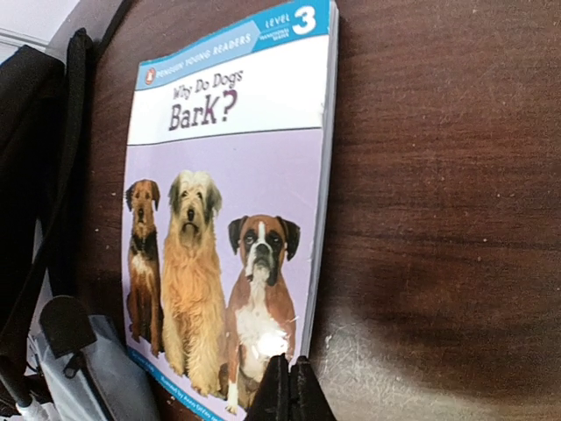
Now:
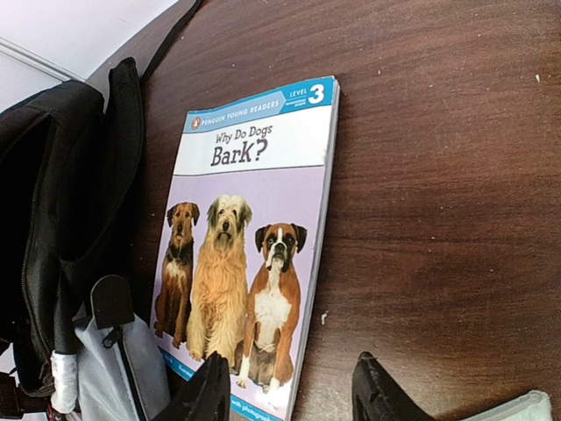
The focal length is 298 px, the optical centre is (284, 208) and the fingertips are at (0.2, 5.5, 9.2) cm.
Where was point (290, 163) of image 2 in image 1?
[271, 124]
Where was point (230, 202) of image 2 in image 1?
[193, 181]
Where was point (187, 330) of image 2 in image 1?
[163, 339]
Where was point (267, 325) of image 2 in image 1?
[254, 351]
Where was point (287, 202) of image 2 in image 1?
[270, 182]
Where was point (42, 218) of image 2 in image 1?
out of view
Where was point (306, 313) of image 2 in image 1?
[304, 341]
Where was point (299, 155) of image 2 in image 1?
[283, 111]
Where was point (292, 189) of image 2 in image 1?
[275, 163]
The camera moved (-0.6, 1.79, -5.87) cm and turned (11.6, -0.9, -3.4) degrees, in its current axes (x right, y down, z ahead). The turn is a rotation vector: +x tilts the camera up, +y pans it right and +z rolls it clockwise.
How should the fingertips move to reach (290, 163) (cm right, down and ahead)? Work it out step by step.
In image 1: (271, 124)
Lens distortion: small
Corrected for the turn = (271, 124) rotated by (-11.6, 0.9, 3.4) degrees = (279, 186)
Disparity in y = 186 − 163 = 23 px
Pixels from centre = 186 − 208 = -22 px
Depth = (focal length × move down − pixels from centre × move ahead) / disparity = (298 × 1.79 − (-22) × (-5.87)) / 23 = (533.42 − 129.14) / 23 = 404.28 / 23 = 17.6 cm
Right of the camera = (x − centre x) × depth / focal length = (290 − 284) × 17.6 / 298 = 0.4 cm
Down from the camera = (y − centre y) × depth / focal length = (163 − 208) × 17.6 / 298 = -2.7 cm
Offset = (right, down, depth) − fingertips = (0.4, -2.7, 17.6) − (0.2, 5.5, 9.2) = (0.2, -8.2, 8.4) cm
Between the fingers? no
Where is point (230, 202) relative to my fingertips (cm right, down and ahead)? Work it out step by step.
In image 1: (193, 181)
Lens distortion: small
Corrected for the turn = (193, 181) rotated by (-11.6, 0.9, 3.4) degrees = (198, 236)
Disparity in y = 236 − 202 = 34 px
Pixels from centre = 236 − 208 = 28 px
Depth = (focal length × move down − pixels from centre × move ahead) / disparity = (298 × 1.79 − 28 × (-5.87)) / 34 = (533.42 − (-164.36)) / 34 = 697.78 / 34 = 20.5 cm
Right of the camera = (x − centre x) × depth / focal length = (230 − 284) × 20.5 / 298 = -3.7 cm
Down from the camera = (y − centre y) × depth / focal length = (202 − 208) × 20.5 / 298 = -0.4 cm
Offset = (right, down, depth) − fingertips = (-3.7, -0.4, 20.5) − (0.2, 5.5, 9.2) = (-3.9, -5.9, 11.3) cm
Between the fingers? no
